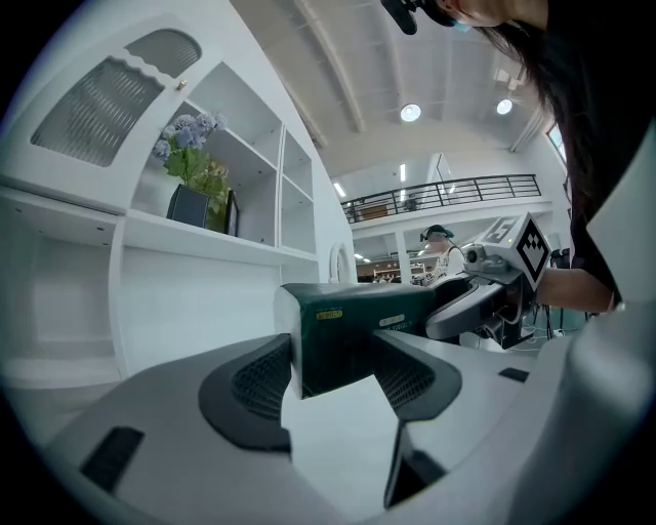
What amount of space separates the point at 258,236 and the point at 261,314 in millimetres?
388

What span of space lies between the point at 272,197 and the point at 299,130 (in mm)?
1390

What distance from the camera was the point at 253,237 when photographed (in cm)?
55.3

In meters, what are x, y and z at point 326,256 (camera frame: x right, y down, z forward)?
(-0.036, -0.012, 1.541)

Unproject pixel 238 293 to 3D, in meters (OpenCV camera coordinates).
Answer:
(-0.391, 0.153, 0.594)

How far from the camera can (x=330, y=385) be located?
0.262 ft

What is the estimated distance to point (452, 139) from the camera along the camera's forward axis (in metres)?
3.392

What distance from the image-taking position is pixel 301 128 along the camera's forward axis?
1.402 metres

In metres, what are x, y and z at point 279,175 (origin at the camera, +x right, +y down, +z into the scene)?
(-0.205, -0.334, 0.567)

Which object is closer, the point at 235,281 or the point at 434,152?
the point at 235,281

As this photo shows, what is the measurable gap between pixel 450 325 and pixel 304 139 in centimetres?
195.5

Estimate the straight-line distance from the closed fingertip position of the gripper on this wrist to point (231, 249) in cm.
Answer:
44.1

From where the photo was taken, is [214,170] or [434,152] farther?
[434,152]

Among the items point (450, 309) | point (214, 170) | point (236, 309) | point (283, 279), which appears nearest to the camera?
point (450, 309)

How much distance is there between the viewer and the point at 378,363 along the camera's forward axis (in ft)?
0.262

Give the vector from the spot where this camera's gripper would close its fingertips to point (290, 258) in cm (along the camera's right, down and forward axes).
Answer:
(-17.7, -5.0, 54.1)

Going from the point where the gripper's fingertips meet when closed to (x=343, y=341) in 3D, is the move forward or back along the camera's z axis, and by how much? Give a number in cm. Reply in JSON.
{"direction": "back", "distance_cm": 2.4}

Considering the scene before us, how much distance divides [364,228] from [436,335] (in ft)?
14.921

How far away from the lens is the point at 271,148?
1.960 ft

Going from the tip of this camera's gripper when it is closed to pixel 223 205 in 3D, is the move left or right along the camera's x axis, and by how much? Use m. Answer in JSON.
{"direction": "left", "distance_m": 0.388}

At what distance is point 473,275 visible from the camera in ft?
0.521

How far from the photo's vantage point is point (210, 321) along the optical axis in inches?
17.99

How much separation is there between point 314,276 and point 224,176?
587 mm

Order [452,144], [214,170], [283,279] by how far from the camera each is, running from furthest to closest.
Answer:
[452,144] → [283,279] → [214,170]

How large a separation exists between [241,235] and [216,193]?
0.203 metres

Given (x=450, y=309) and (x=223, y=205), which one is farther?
(x=223, y=205)

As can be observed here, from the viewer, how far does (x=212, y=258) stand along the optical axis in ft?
1.668
